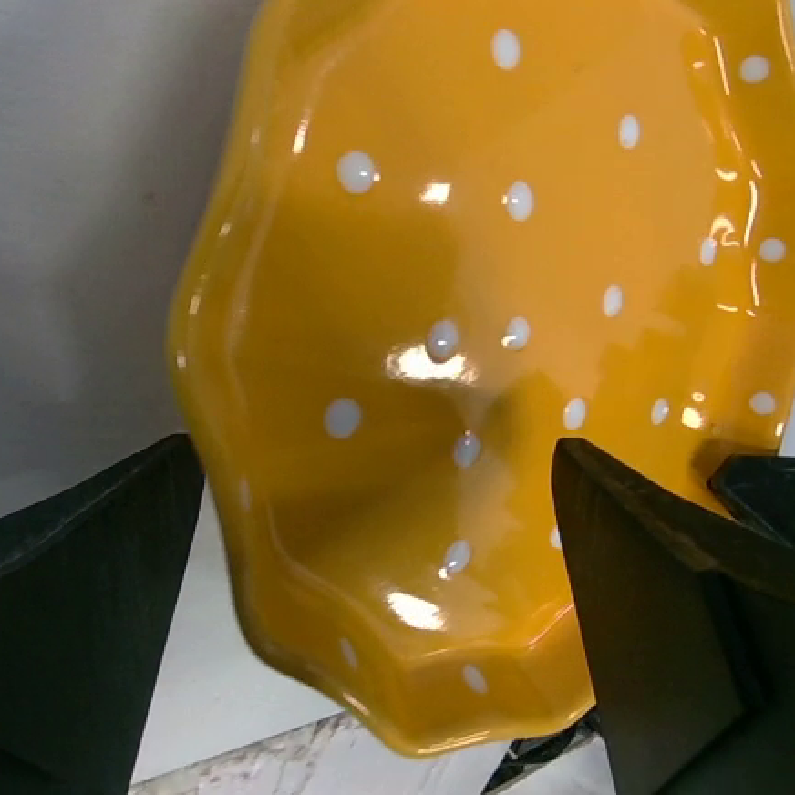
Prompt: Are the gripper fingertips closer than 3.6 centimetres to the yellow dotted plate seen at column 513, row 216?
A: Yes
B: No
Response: B

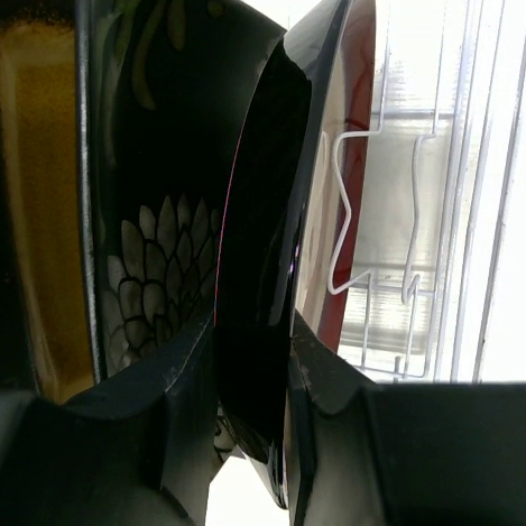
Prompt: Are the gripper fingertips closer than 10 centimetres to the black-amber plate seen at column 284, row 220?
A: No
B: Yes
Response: B

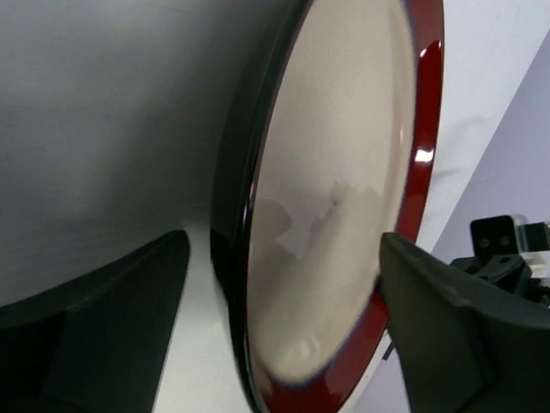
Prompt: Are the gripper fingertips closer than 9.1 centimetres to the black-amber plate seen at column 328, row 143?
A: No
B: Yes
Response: B

